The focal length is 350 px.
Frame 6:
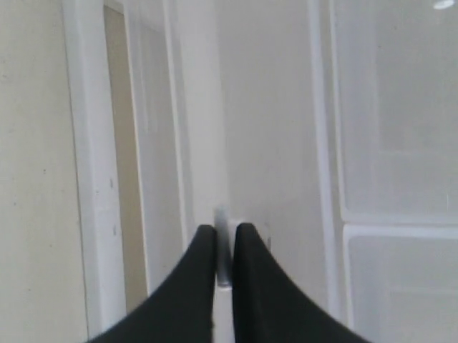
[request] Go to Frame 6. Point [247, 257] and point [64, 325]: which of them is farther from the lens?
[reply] point [64, 325]
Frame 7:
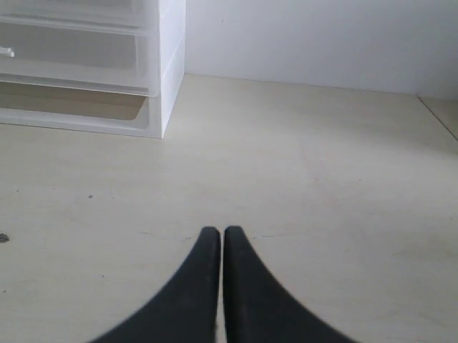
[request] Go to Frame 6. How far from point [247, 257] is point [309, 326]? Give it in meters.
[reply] 0.029 m
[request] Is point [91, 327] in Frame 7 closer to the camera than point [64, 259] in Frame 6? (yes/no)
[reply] no
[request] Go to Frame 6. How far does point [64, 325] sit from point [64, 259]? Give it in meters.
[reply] 0.033 m
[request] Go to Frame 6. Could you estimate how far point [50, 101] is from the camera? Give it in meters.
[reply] 0.183 m
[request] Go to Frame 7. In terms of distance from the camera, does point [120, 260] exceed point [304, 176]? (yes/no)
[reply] no
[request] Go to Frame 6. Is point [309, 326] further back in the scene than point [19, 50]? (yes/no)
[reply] no
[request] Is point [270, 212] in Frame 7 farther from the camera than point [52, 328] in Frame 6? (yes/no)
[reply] yes
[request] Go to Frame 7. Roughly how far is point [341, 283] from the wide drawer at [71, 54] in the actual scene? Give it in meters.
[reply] 0.386 m
